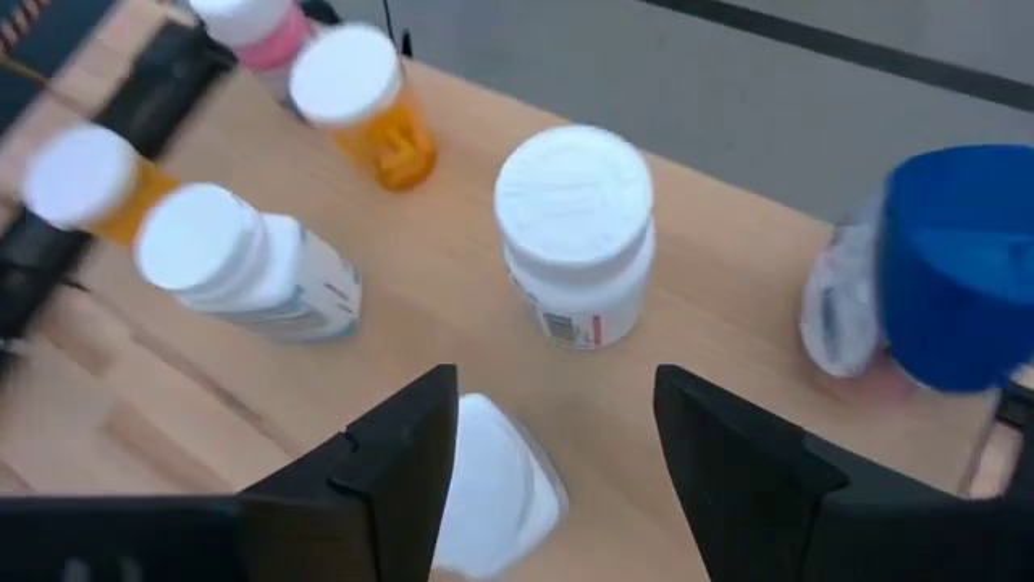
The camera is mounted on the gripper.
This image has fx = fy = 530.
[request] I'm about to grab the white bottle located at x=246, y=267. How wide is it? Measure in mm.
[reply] About 43 millimetres.
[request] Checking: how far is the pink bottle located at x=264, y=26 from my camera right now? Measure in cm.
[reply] About 23.1 centimetres.
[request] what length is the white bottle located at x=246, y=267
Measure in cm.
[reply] About 8.9 centimetres.
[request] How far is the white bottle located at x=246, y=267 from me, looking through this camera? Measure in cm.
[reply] About 17.8 centimetres.
